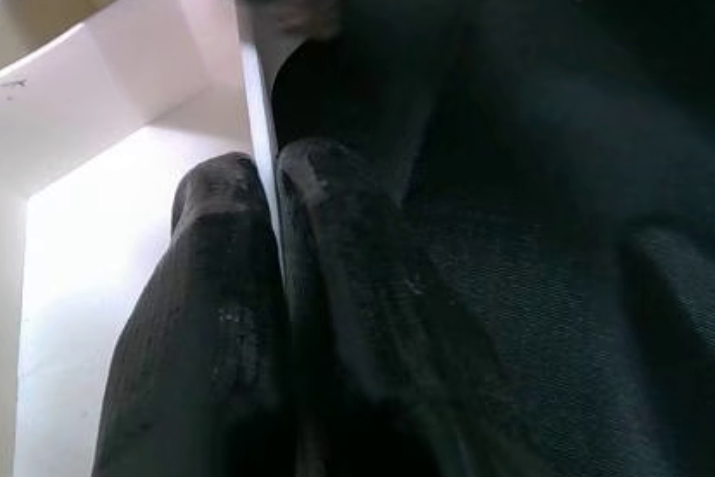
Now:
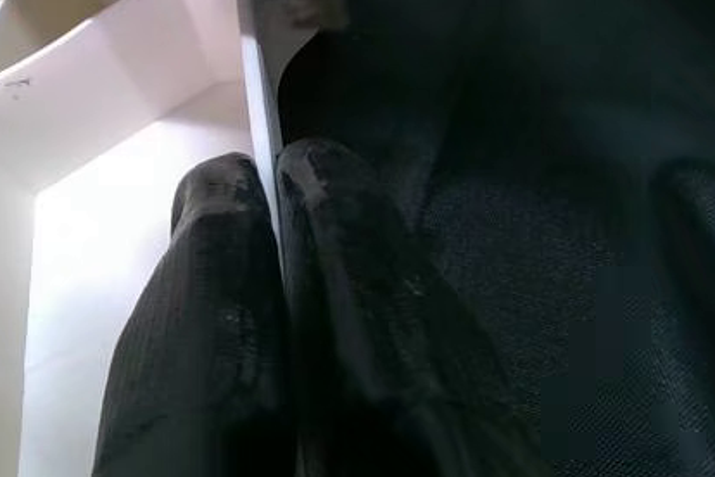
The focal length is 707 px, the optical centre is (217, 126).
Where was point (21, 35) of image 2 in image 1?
[15, 37]
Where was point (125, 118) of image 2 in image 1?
[124, 118]
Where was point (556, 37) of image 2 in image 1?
[548, 42]
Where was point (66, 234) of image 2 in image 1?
[64, 233]
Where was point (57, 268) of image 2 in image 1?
[56, 267]
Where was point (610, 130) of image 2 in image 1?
[600, 133]
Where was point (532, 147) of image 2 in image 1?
[524, 150]
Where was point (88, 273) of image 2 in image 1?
[87, 272]
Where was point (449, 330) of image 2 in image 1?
on the gripper
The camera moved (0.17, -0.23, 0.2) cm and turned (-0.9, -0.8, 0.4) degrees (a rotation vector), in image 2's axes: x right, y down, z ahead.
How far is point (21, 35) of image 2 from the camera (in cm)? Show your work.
Same point in image 1: (15, 37)
Lens distortion: small
With the camera's turn undone = (15, 37) rotated by (0.9, 0.8, -0.4) degrees = (25, 27)
Disparity in y = 27 - 35 = -8 px, too small to triangulate
Depth ≈ 15.4 cm
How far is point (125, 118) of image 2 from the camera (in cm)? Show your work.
Same point in image 1: (124, 118)
Lens distortion: small
With the camera's turn undone = (124, 118) rotated by (0.9, 0.8, -0.4) degrees = (134, 108)
Disparity in y = 108 - 118 = -10 px
Pixels from centre = 108 - 126 = -18 px
Depth = (focal length · move down - pixels from centre · move ahead) / disparity = (707 · (-0.23) - (-18) · 0.2) / (-10) = (-162.61 - (-3.6)) / (-10) = -159.01 / (-10) = 15.9 cm
